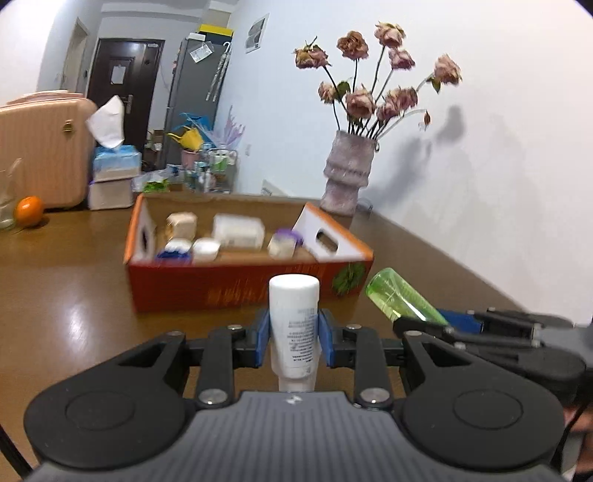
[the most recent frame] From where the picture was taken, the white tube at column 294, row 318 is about 0.4 ft away.
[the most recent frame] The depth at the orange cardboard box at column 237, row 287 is 1.0 ft.
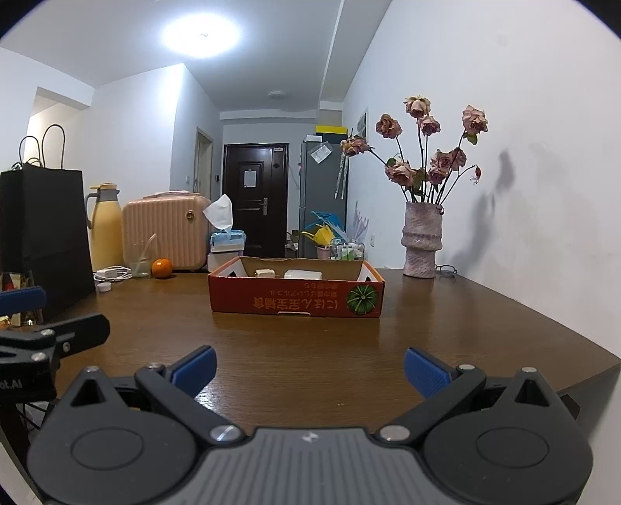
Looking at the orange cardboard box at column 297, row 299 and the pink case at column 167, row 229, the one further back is the pink case.
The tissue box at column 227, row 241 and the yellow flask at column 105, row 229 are 1.5 ft apart.
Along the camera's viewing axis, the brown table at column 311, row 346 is 1.3 ft out.
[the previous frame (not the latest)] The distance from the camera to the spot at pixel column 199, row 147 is 7.2 ft.
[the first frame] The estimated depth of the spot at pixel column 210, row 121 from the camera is 9.0 ft.
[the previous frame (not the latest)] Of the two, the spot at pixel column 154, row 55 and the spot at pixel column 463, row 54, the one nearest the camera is the spot at pixel column 463, row 54.
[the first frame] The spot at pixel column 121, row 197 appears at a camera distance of 1.6 ft.
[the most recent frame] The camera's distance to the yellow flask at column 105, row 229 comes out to 2.5 ft.
